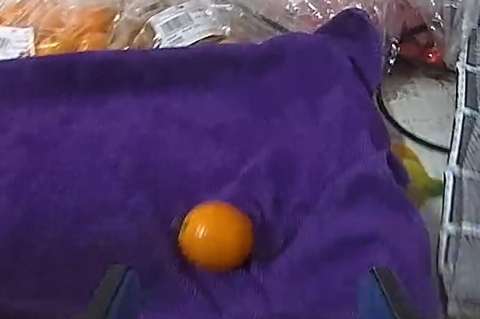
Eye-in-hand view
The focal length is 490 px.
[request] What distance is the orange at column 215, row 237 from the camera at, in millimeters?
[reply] roughly 219 mm
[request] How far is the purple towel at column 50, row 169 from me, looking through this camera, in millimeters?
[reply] roughly 293 mm
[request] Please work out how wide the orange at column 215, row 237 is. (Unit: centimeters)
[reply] roughly 3.4 cm
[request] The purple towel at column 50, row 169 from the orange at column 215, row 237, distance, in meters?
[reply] roughly 0.135 m
